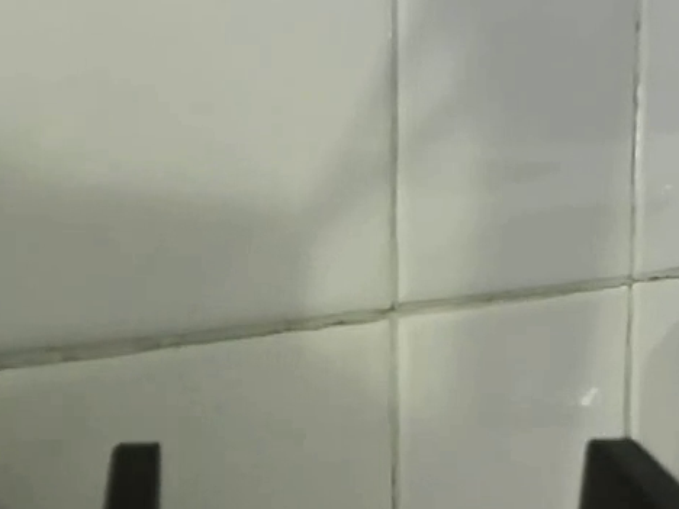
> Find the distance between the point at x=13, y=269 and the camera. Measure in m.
0.168 m
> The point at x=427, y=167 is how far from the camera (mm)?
251 mm
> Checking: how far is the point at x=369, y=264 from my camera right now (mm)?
236 mm
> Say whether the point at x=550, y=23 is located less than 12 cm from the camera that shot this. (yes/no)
No
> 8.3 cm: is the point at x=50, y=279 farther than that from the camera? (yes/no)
Yes
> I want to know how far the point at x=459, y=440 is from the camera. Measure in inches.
10.4 in
